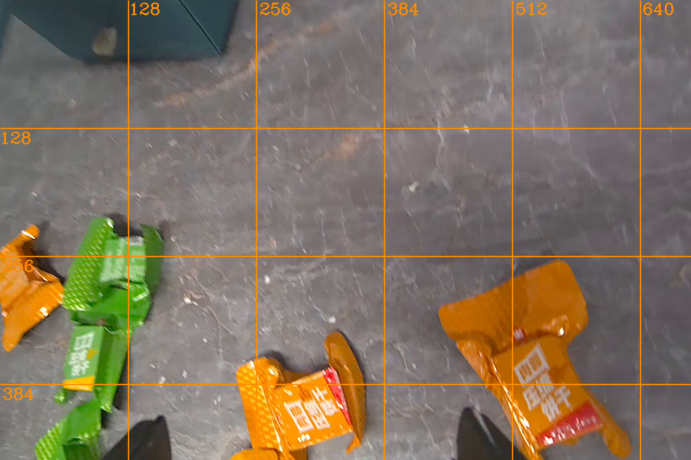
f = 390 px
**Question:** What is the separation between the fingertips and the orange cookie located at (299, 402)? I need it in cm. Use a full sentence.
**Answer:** The separation between the fingertips and the orange cookie located at (299, 402) measures 13.3 centimeters.

